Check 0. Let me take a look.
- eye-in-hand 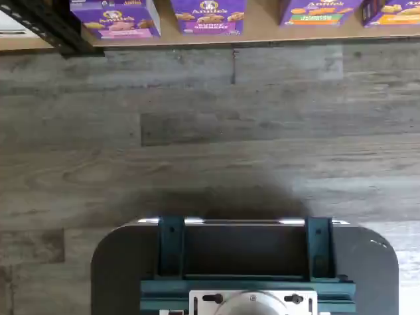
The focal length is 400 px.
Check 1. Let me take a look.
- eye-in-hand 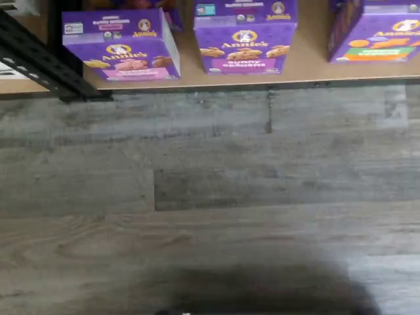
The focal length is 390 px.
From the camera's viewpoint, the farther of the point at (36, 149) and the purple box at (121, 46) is the point at (36, 149).
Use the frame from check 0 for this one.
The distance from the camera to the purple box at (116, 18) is 78 centimetres.
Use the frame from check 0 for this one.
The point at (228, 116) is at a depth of 99 centimetres.
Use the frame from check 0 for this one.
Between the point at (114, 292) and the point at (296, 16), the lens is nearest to the point at (114, 292).
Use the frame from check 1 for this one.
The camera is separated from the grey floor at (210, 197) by 78 centimetres.
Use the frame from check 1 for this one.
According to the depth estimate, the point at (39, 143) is 81 centimetres from the camera.
